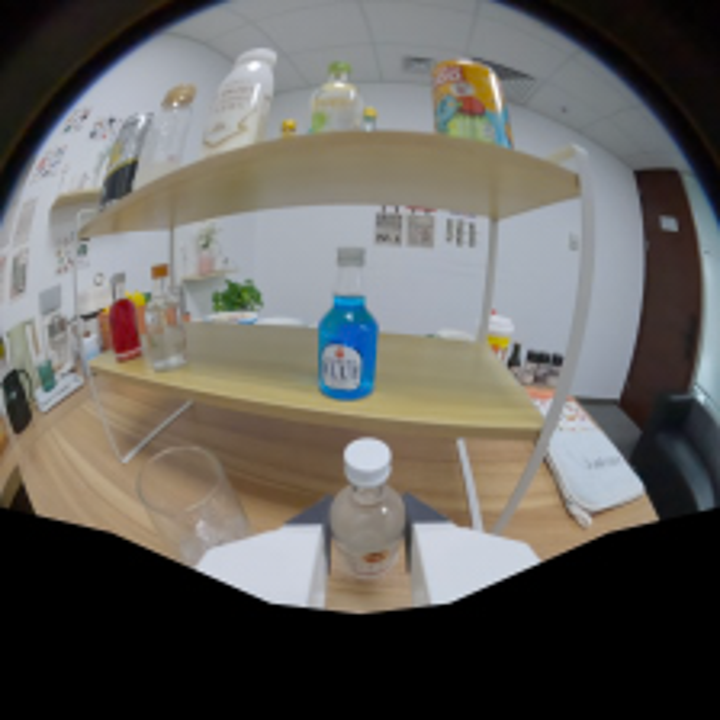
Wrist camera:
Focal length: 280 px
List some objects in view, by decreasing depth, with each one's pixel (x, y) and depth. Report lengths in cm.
green potted plant: [239, 300]; 135.0 cm
clear glass bottle: [165, 329]; 20.0 cm
blue liquid bottle: [348, 335]; 17.1 cm
clear drinking glass: [188, 496]; 16.5 cm

